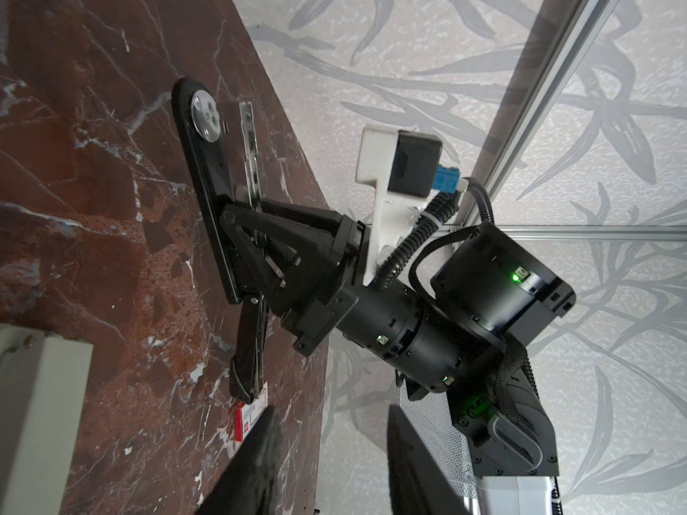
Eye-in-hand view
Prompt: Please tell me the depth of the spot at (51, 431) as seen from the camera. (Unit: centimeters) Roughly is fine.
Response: Maybe 12cm.

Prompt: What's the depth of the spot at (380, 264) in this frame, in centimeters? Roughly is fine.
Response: Its depth is about 21cm.

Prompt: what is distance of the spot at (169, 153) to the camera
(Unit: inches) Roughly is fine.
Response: It's about 9in away.

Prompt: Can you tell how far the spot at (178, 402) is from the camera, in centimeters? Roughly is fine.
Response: The depth is 25cm.

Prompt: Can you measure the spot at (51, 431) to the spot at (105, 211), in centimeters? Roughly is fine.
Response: Roughly 12cm in a straight line.

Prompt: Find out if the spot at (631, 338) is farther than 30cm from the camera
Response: yes

